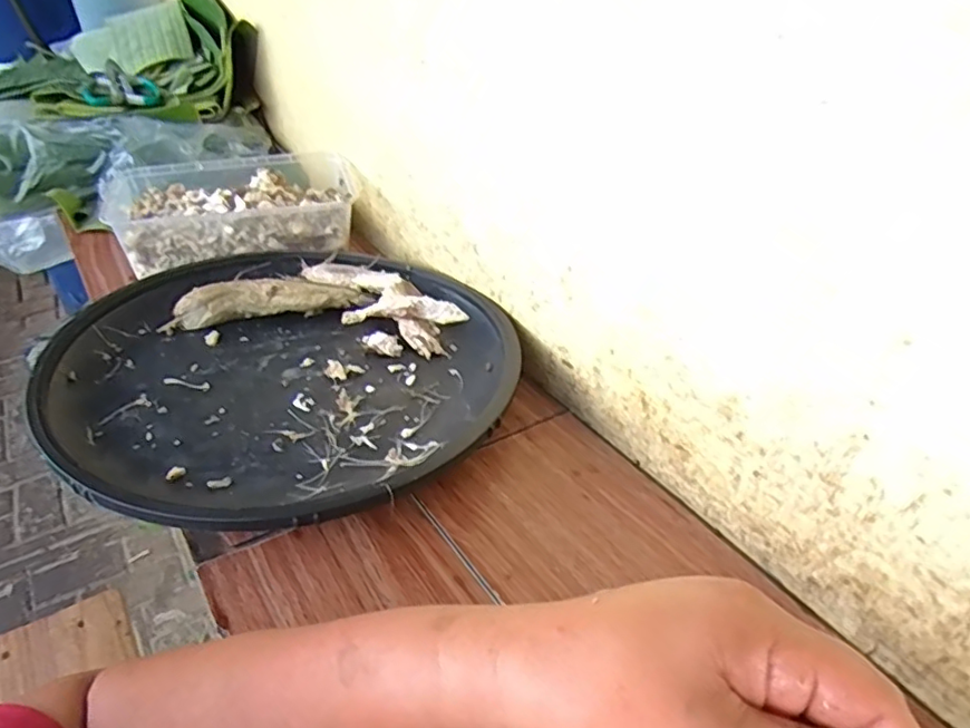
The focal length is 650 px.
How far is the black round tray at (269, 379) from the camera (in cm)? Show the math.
Opposite edges: (26, 392), (516, 392)
Physical span ≈ 41.2 cm
Span in pixels = 516 - 26 = 490 px
Distance from the camera = focal length * physical span / span in pixels = 650 * 41.2 / 490 = 54.7 cm
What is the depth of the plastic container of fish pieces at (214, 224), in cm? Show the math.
Opposite edges: (100, 216), (355, 181)
Physical span ≈ 29.3 cm
Span in pixels = sqrt((355 - 100)^2 + (216 - 181)^2) = 257 px
Distance from the camera = focal length * physical span / span in pixels = 650 * 29.3 / 257 = 74.1 cm
